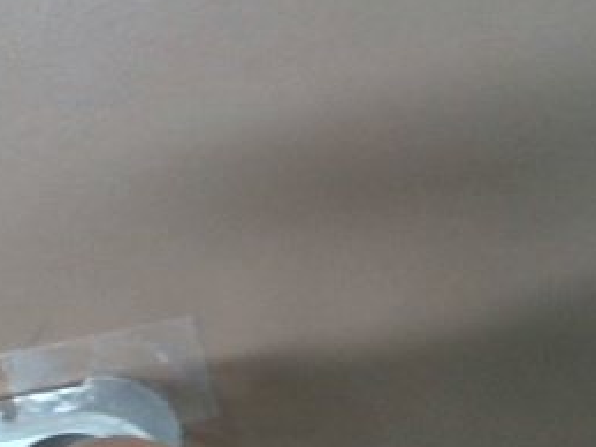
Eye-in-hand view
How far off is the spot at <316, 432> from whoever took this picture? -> 10.0 inches
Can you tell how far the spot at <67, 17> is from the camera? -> 9.0 inches
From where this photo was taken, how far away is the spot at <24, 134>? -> 9.2 inches
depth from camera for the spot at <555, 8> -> 9.2 inches
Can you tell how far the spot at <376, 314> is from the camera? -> 9.8 inches
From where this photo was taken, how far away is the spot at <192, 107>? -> 9.2 inches
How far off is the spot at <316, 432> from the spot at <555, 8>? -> 5.1 inches
